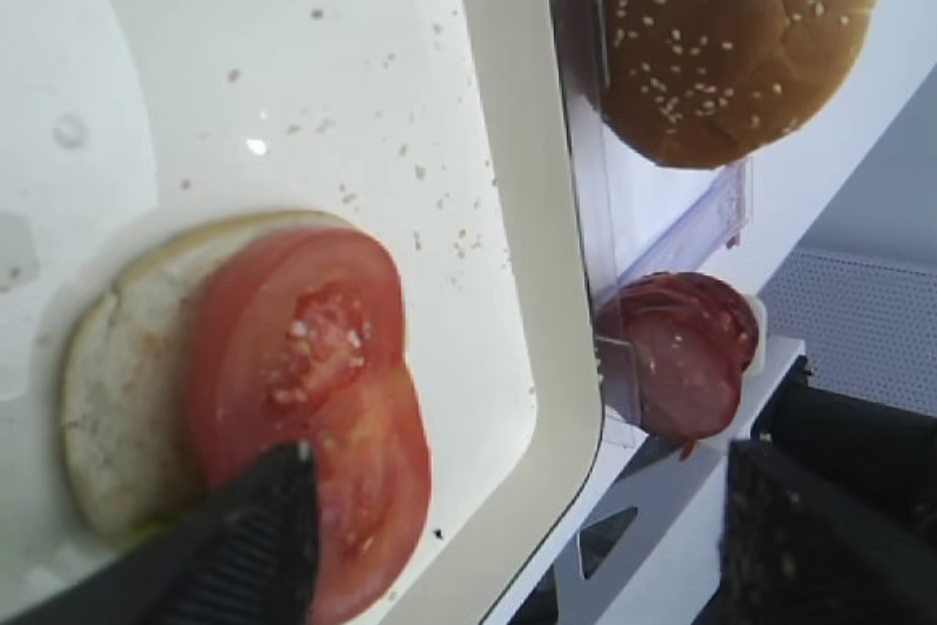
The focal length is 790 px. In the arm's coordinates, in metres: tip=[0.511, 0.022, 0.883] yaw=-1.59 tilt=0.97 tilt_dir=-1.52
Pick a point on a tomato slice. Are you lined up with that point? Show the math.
Tomato slice: pixel (305, 401)
Going straight down, the gripper lands at: (251, 401)
Gap right in the image ~ 0.013 m
Gap up in the image ~ -0.005 m
Image right, in the arm's axes = (cos(yaw), sin(yaw)) = (cos(-1.59), sin(-1.59)) = (-0.019, -1.000)
Image up, in the arm's axes = (-sin(yaw), cos(yaw)) = (1.000, -0.019)
Move = gap right * image right + gap up * image up = 0.013 * (-0.019, -1.000) + (-0.005) * (1.000, -0.019) = (-0.005, -0.013) m
Goal = tip + move = (0.511, 0.022) + (-0.005, -0.013) = (0.506, 0.009) m
Length of the move = sqrt((-0.005)**2 + (-0.013)**2) = 0.014 m
Lined up (within 0.02 m)? 0.014 < 0.02, so yes
